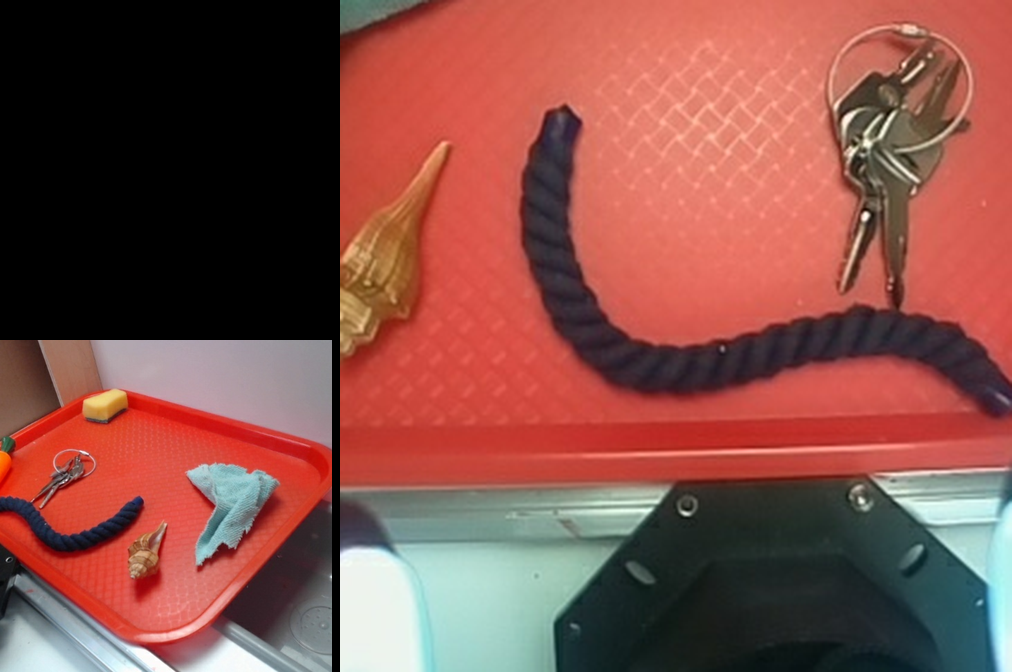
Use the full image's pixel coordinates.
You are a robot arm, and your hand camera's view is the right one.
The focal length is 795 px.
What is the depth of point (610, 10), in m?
0.293
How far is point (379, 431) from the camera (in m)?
0.279
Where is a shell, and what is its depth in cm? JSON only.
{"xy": [382, 265], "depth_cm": 25.8}
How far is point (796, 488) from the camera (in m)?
0.271
